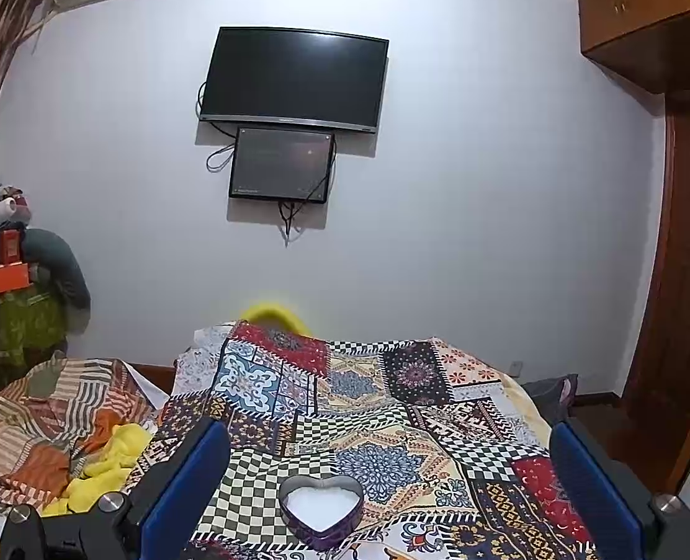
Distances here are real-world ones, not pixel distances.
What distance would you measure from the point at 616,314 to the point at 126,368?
2.395 metres

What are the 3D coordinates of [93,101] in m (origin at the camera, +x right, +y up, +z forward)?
(-1.200, 0.854, 1.359)

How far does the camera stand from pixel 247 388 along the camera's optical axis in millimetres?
701

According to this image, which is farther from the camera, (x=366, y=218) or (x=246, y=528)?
(x=366, y=218)

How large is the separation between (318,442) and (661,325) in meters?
2.047

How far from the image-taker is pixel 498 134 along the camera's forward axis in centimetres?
158.2

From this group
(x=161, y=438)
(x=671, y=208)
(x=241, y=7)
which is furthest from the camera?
(x=671, y=208)

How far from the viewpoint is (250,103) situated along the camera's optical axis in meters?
1.396

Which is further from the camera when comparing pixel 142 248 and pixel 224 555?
pixel 142 248

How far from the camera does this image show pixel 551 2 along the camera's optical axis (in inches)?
57.43

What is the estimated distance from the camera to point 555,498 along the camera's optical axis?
391 millimetres

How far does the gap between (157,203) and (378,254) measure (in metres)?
0.992

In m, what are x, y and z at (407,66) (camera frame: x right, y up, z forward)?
(0.251, 0.958, 1.491)

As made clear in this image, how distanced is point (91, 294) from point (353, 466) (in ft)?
5.269

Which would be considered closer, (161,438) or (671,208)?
(161,438)

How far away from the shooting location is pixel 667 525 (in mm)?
44

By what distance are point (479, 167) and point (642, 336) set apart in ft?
4.608

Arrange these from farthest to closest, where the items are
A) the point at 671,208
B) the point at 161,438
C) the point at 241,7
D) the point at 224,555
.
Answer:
the point at 671,208 → the point at 241,7 → the point at 161,438 → the point at 224,555

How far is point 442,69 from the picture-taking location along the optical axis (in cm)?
150.5

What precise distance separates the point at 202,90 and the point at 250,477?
153.5 cm

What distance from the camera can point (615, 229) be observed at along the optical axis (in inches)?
68.06

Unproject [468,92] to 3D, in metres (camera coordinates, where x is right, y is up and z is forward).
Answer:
(0.535, 0.871, 1.534)

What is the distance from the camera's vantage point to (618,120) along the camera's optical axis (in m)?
1.616
